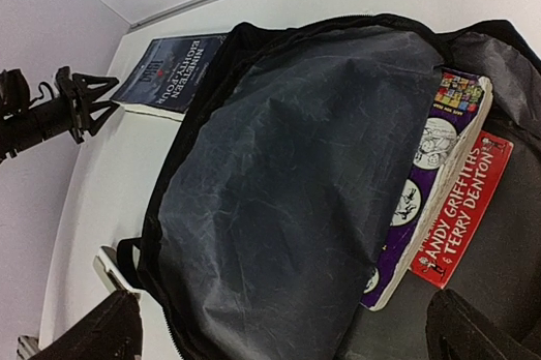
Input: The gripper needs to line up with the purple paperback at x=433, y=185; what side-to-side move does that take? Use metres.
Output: Looks like 0.102 metres right.
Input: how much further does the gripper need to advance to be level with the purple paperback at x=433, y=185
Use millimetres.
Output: Approx. 141 millimetres.
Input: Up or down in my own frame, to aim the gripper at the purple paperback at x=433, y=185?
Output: Shift down.
